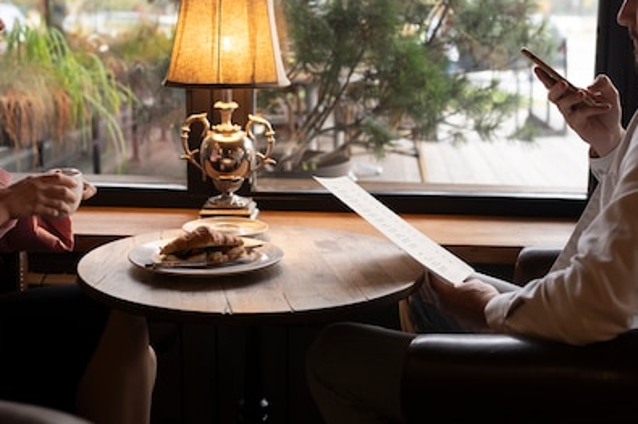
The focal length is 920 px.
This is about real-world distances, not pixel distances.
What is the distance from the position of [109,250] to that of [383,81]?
3.52 ft

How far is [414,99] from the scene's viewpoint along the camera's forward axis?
275cm

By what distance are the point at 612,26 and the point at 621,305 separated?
1492mm

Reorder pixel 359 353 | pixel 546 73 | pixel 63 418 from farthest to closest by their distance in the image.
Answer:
pixel 546 73 > pixel 359 353 > pixel 63 418

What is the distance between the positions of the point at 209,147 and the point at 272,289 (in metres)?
0.69

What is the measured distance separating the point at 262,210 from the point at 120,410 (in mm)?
981

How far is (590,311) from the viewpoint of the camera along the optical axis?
1368mm

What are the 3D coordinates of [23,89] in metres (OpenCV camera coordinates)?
(-0.94, -0.39, 2.88)

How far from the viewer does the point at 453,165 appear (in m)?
2.82

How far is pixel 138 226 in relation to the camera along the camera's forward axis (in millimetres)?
2603

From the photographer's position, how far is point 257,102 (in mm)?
2793

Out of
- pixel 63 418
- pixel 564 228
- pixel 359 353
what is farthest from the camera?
pixel 564 228

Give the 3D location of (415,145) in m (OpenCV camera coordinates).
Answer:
(0.30, -0.20, 2.80)

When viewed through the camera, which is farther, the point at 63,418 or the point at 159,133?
the point at 159,133

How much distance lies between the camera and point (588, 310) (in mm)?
1368

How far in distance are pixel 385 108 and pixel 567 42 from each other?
57 cm

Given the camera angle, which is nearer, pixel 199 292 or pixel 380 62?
pixel 199 292

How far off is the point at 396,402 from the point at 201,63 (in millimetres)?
1111

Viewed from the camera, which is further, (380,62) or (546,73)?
(380,62)

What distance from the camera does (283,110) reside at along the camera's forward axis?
9.22ft

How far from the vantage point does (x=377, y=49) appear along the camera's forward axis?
2736mm

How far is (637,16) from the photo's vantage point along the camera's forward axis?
5.48 feet

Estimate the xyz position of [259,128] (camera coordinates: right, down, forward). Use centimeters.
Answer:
(-18, -26, 281)
